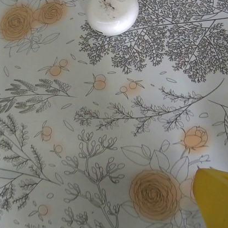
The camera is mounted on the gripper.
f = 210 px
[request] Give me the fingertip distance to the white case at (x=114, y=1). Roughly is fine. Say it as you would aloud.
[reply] Sixteen centimetres.
